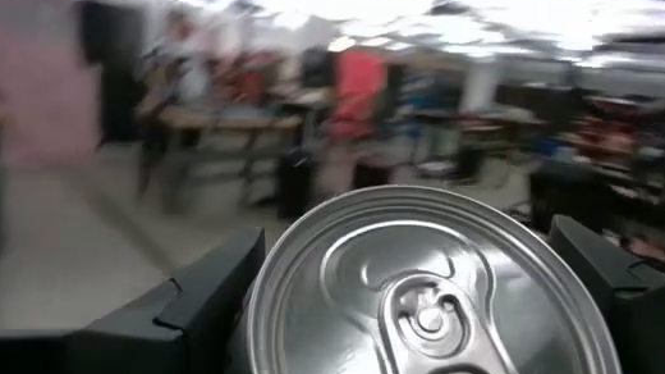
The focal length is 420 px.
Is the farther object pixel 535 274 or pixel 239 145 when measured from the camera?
pixel 239 145

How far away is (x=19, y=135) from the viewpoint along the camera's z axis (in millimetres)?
3539

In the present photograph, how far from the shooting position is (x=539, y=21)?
4.427 metres

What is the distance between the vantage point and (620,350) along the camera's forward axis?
77 millimetres

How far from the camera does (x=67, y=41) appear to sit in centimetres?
354.9

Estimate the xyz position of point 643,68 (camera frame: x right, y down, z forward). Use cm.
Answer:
(319.9, -121.6, 420.4)

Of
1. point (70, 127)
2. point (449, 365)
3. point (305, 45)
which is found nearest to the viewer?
point (449, 365)

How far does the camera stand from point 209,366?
75 mm

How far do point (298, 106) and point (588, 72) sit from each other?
3110 millimetres

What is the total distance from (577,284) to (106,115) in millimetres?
4661

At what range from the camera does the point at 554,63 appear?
4.473 m

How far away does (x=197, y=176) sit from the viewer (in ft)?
13.865

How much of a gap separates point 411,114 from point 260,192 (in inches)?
76.51

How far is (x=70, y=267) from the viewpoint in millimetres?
2474

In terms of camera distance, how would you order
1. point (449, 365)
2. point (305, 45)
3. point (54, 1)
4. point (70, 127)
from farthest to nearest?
1. point (305, 45)
2. point (70, 127)
3. point (54, 1)
4. point (449, 365)

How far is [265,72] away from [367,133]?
1344 mm

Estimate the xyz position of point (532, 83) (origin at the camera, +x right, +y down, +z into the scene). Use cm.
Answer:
(221.9, -114.3, 455.8)

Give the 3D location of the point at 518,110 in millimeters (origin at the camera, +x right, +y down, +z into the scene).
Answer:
(2088, -856, 4629)

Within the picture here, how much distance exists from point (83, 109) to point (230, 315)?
455.8 cm

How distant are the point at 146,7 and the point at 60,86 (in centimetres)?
107.8

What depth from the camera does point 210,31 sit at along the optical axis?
411.2 cm

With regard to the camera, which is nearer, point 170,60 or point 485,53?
point 170,60

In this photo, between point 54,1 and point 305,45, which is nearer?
point 54,1
